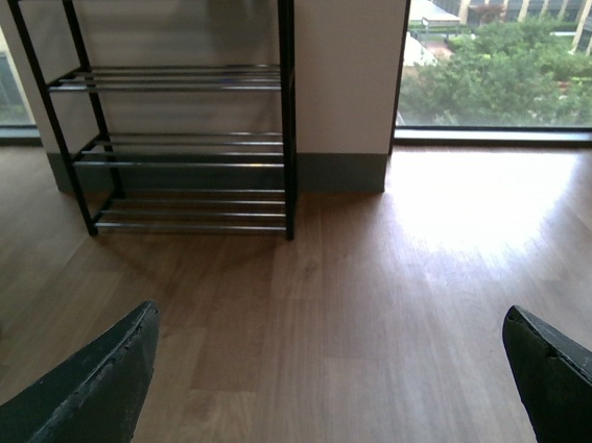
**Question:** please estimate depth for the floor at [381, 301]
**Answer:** I'd estimate 0.816 meters.

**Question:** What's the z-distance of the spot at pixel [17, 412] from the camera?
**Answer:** Its depth is about 0.063 meters.

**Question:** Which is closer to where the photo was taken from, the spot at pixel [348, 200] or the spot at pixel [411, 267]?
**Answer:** The spot at pixel [411, 267] is closer.

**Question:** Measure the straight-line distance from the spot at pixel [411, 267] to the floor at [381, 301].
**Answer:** Roughly 0.135 meters in a straight line.

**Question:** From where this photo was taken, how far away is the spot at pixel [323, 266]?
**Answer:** I'd estimate 0.907 meters.

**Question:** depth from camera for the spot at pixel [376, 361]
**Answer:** That's 0.699 meters.

